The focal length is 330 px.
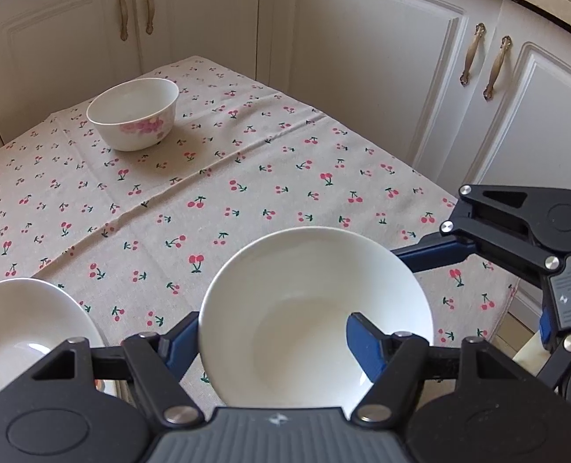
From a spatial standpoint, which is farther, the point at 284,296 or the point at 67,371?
the point at 284,296

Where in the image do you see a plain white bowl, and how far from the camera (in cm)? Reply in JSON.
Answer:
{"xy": [304, 297], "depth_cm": 18.2}

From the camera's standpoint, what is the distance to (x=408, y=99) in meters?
0.674

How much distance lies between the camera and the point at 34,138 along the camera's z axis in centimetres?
35.5

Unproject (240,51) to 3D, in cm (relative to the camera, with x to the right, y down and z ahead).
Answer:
(-13.2, -53.9, 86.9)

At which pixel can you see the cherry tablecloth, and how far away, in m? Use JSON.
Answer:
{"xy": [237, 164], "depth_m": 0.328}

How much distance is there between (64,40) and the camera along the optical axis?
48.5 centimetres

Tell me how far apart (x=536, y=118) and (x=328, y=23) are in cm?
53.2

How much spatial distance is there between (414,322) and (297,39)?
2.824 ft

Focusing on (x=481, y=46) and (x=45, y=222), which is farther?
(x=481, y=46)

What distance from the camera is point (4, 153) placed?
334 millimetres

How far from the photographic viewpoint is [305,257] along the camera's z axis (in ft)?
0.585

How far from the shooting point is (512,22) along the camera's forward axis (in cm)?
39.3

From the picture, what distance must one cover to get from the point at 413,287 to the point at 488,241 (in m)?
0.045

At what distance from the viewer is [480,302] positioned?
23.8cm

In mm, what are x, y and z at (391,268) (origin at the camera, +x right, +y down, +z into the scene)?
(56, 19, 165)

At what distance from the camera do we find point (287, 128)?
380 millimetres

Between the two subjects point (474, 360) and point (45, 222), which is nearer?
point (474, 360)

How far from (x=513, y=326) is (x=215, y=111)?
888 millimetres
